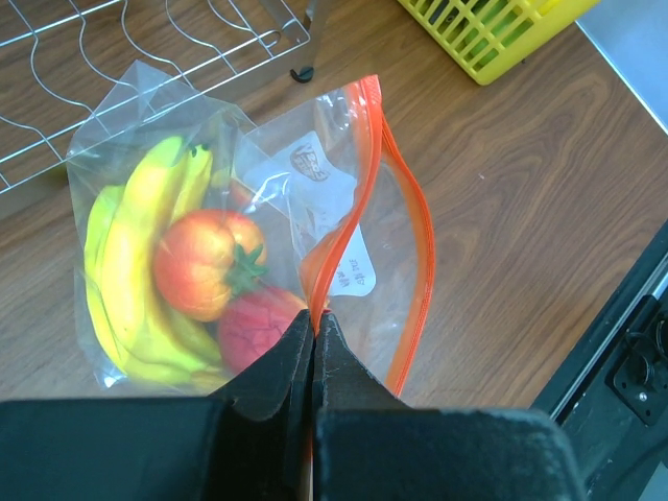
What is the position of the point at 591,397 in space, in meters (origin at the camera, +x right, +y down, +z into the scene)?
(0.269, 0.154, 0.432)

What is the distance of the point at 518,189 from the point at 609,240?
0.136 metres

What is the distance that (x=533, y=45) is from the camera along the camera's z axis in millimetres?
383

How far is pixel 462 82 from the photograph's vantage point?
0.469 metres

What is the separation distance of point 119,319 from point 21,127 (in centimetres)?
20.1

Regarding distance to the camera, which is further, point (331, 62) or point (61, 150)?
point (331, 62)

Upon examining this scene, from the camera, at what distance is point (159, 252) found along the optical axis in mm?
269

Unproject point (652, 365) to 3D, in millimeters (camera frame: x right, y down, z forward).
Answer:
(348, 125, 448)

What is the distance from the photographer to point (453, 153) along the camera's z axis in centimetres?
44.7

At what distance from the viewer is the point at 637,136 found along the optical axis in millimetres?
532

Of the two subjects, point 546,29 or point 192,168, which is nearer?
point 192,168

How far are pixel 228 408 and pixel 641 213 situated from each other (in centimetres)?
61.5

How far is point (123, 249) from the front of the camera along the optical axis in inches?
10.65

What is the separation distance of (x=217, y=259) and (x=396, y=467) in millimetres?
240

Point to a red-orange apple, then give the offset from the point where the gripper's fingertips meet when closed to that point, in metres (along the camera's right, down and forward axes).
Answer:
(204, 262), offset (-0.078, -0.019, 0.108)

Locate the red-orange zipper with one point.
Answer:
[350,223]

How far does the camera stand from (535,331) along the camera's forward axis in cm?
43.3

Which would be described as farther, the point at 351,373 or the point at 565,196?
the point at 565,196

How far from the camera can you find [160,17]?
38.5cm

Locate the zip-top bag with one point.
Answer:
(304, 168)
